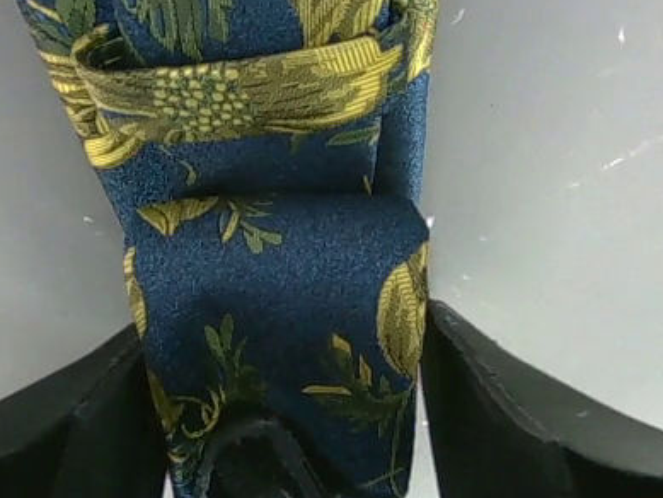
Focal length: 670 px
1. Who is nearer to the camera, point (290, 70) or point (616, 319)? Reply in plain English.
Depth-wise, of point (290, 70) and point (616, 319), the nearer is point (290, 70).
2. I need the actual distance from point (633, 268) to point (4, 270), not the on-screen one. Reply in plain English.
Measured point to point, point (633, 268) and point (4, 270) are 13.8 cm apart.
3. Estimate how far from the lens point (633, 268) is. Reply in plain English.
Point (633, 268) sits 15.3 cm from the camera.
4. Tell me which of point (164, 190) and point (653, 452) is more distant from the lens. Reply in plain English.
Of point (164, 190) and point (653, 452), the one with the larger depth is point (164, 190).
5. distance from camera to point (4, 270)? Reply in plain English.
The distance between the lens and point (4, 270) is 13.7 cm.
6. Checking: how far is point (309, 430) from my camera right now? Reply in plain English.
From the lens, point (309, 430) is about 11.1 cm away.
